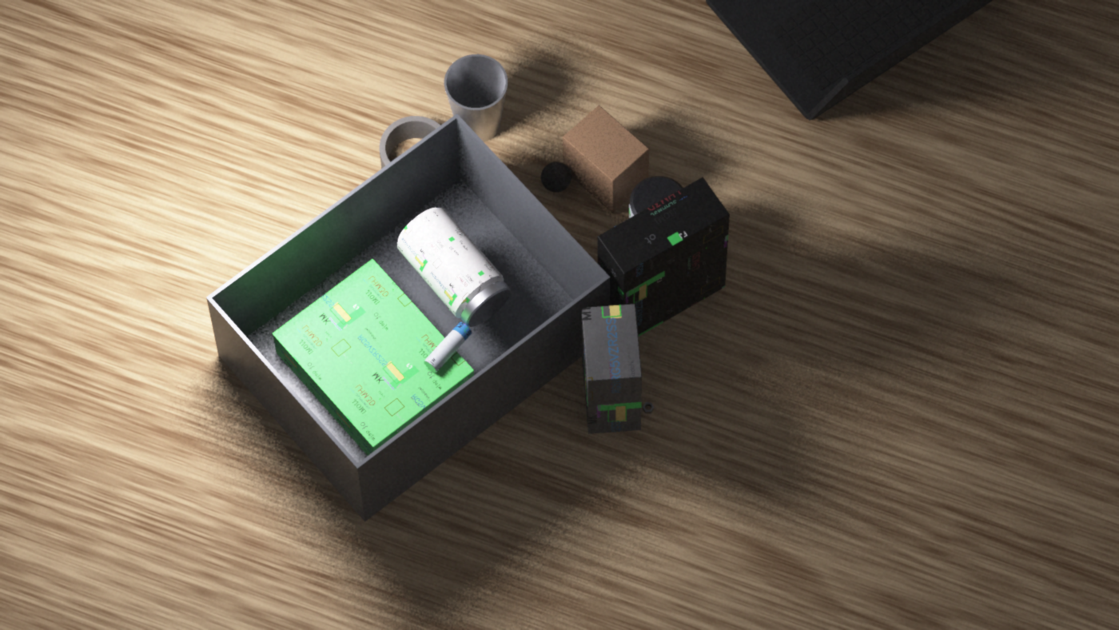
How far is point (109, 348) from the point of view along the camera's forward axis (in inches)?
200.56

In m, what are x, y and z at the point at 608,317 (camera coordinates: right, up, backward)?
(0.061, -0.003, -4.926)

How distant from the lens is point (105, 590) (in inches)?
194.98

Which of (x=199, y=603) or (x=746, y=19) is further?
(x=746, y=19)

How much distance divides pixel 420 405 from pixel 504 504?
0.163 m

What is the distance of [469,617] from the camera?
4932 millimetres

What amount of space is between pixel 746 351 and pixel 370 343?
1.573 feet

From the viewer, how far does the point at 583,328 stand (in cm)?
492.9

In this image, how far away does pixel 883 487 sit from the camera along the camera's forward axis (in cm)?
500.1

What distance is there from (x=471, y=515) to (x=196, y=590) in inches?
13.95

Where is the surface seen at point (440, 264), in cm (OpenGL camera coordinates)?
(-14.9, 6.3, -499.3)

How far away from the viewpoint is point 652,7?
17.388 feet

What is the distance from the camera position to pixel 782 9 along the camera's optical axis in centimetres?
528.3

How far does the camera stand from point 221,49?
5.279 meters

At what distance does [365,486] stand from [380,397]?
0.472ft

